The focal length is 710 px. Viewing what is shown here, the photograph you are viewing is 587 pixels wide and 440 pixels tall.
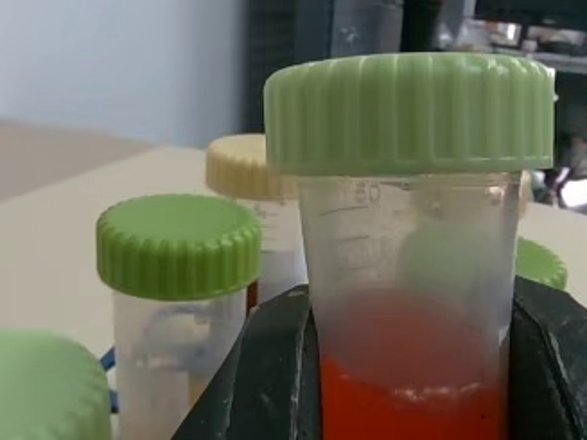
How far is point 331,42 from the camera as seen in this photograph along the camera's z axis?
108.2 centimetres

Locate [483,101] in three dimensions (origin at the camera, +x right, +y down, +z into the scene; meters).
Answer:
(0.019, -0.012, 0.070)

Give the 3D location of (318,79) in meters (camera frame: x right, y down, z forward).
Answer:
(0.003, -0.014, 0.073)

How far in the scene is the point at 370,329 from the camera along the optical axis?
7.8 centimetres

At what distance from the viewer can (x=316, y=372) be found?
0.265 feet

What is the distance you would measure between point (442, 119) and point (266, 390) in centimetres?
3.2

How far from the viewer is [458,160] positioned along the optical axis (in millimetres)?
70

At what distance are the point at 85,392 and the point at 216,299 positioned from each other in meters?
0.055

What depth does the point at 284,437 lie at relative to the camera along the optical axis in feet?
0.210

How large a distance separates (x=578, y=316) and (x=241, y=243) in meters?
0.082

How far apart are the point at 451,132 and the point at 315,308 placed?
28mm

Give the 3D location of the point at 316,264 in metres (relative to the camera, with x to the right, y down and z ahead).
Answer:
(0.003, 0.005, 0.082)

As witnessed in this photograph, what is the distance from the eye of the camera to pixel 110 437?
0.306 ft

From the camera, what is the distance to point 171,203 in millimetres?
162

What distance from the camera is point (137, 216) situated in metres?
0.154

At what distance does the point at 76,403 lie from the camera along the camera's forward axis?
0.089 meters

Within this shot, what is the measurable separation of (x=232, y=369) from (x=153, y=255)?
0.070 m
